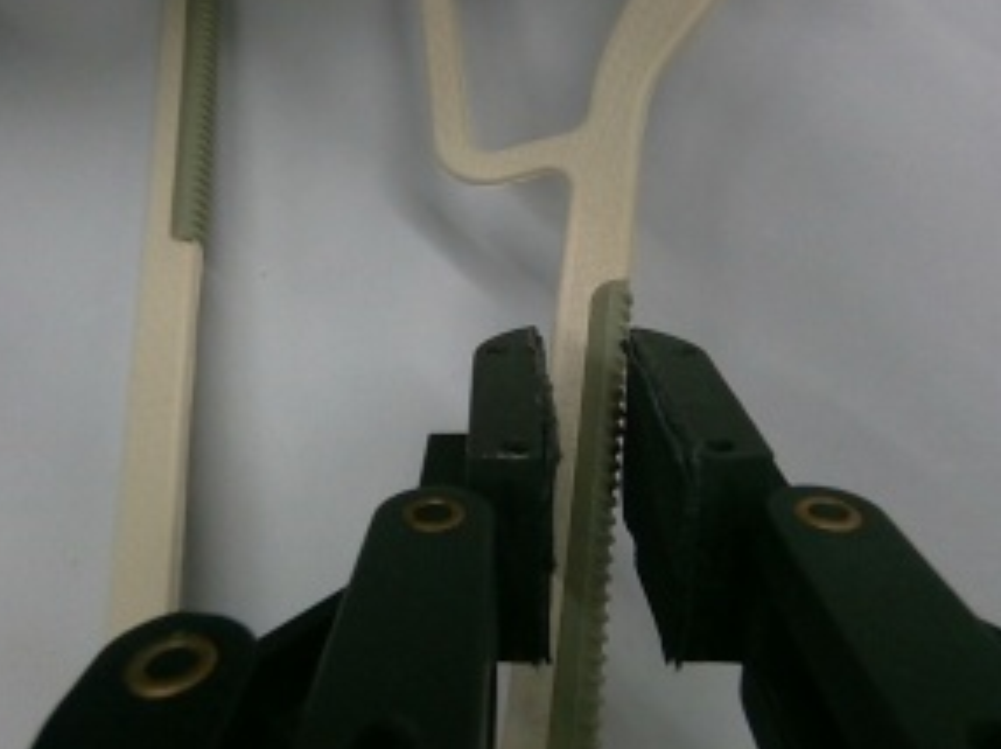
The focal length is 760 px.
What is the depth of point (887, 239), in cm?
15.4
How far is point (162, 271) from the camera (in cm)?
14.0
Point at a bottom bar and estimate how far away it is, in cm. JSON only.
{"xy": [169, 278], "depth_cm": 13.9}
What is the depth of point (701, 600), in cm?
7.4
